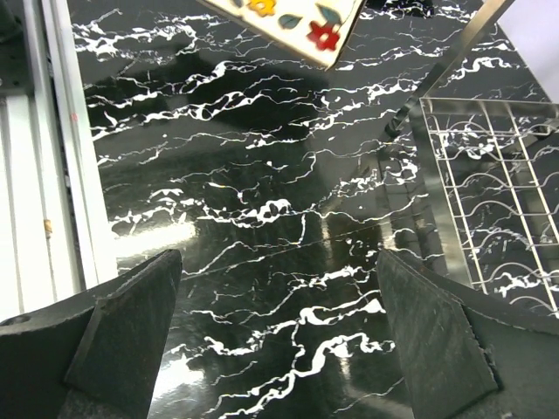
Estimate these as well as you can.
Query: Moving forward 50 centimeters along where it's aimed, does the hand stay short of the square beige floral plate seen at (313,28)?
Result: no
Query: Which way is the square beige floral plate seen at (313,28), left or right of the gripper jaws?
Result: Should be right.
